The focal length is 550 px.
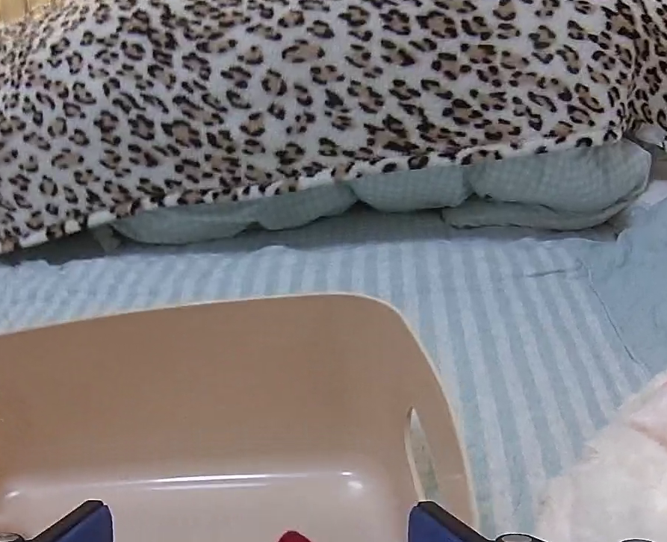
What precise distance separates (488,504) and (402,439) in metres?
0.076

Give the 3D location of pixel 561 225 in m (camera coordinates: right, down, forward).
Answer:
(0.285, -0.067, 0.661)

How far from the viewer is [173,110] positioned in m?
0.583

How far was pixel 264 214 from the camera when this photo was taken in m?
0.669

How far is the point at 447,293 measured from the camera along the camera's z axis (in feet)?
1.708

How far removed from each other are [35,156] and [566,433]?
0.630 metres

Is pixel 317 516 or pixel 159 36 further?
pixel 159 36

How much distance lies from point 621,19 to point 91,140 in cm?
61.8

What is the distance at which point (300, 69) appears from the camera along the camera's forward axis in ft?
1.863

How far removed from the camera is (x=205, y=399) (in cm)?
31.6

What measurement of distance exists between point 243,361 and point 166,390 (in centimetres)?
5.0

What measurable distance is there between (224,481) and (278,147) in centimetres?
38.5

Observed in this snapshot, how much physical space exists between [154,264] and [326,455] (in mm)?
376

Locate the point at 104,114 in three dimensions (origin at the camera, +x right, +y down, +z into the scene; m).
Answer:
(-0.251, -0.188, 0.584)

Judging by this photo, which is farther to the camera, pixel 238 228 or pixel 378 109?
pixel 238 228

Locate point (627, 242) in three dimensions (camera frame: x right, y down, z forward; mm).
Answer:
(344, -48, 592)

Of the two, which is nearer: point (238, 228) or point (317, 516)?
point (317, 516)

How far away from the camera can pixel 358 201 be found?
74.2cm

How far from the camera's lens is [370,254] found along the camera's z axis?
59.7 cm

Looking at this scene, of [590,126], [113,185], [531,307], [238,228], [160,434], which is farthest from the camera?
[238,228]

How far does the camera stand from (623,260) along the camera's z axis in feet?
1.870

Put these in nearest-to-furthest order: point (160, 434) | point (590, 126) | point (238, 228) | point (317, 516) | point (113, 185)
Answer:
point (317, 516)
point (160, 434)
point (590, 126)
point (113, 185)
point (238, 228)

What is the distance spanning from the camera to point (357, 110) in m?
0.585
